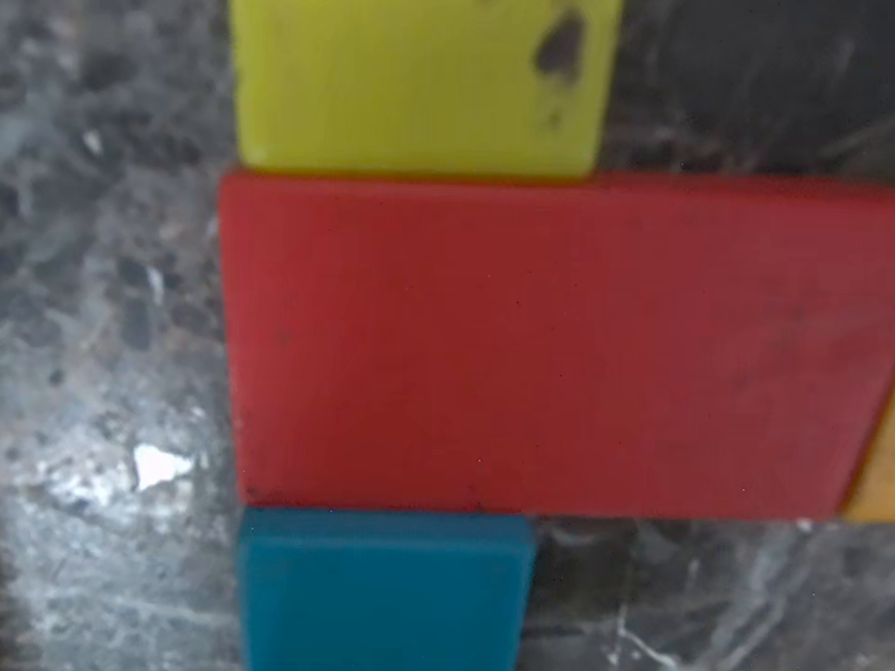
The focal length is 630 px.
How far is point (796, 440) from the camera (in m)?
0.060
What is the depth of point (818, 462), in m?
0.061
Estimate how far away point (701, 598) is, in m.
0.087
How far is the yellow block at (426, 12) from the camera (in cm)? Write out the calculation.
Physical size ≈ 2.9 cm
Opposite edges: (230, 12), (620, 12)
Size in the image = 620 - 230 = 390 px
Distance = focal length × physical size / size in the image = 630 × 2.9 / 390 = 4.7 cm
